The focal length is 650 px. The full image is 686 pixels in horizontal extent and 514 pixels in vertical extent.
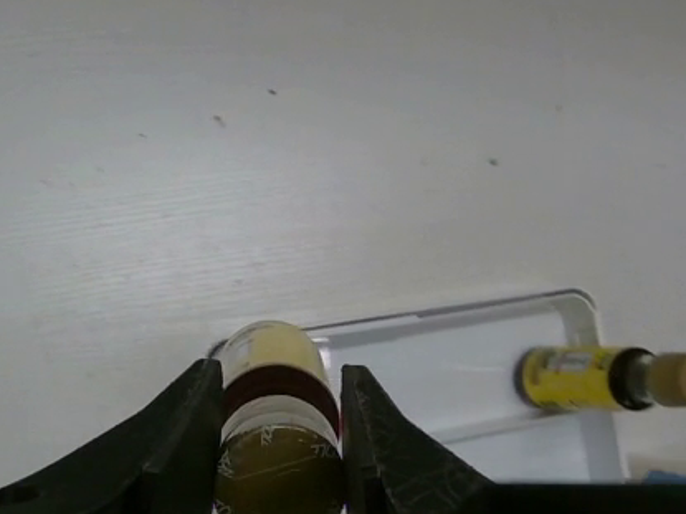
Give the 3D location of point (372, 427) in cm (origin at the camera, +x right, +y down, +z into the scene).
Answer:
(0.5, 2.7, 10.0)

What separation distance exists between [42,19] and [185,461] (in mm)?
437

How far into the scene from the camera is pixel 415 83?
50.1cm

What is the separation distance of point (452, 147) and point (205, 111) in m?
0.183

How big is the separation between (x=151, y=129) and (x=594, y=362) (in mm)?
325

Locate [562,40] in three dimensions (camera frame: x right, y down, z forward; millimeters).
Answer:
(174, -172, 539)

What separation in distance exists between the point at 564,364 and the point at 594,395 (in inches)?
1.20

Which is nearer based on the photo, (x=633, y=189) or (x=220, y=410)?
(x=220, y=410)

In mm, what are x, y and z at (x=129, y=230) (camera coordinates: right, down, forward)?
(-144, -18, 432)

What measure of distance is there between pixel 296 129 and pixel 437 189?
4.42 inches

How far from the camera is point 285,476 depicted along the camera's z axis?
0.126 m

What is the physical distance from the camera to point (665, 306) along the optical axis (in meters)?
0.518

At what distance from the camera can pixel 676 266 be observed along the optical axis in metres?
0.526

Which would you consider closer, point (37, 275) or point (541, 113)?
point (37, 275)

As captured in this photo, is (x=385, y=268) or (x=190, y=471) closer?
(x=190, y=471)

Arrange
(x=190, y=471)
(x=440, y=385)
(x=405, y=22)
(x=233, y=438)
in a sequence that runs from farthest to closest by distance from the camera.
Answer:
(x=405, y=22)
(x=440, y=385)
(x=233, y=438)
(x=190, y=471)

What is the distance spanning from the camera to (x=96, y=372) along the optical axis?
1.346ft

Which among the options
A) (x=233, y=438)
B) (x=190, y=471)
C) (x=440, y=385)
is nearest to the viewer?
(x=190, y=471)

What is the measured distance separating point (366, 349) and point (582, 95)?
0.894ft

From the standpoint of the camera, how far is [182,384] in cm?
12.5

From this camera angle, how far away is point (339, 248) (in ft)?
1.524

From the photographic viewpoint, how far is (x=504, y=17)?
1.740ft

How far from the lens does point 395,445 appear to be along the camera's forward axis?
0.305 ft
